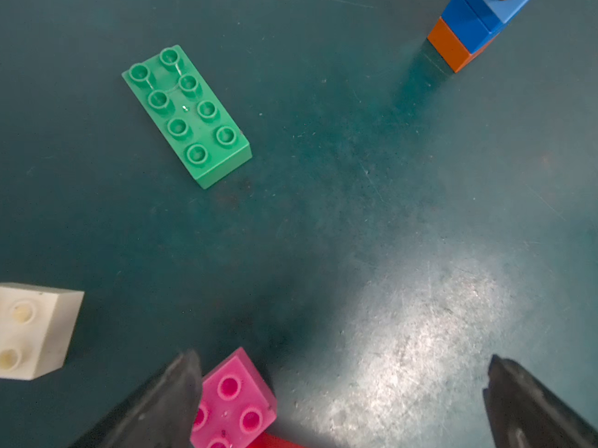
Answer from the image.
Which is it in the photo: is the long green brick at (208, 142) up or down from the small pink brick at (239, 405)? Up
which way do i move the gripper sideways to get away from the small pink brick at (239, 405)? Right
Would the long green brick at (208, 142) need to move right or left in this photo to end up aligned with the gripper? Right
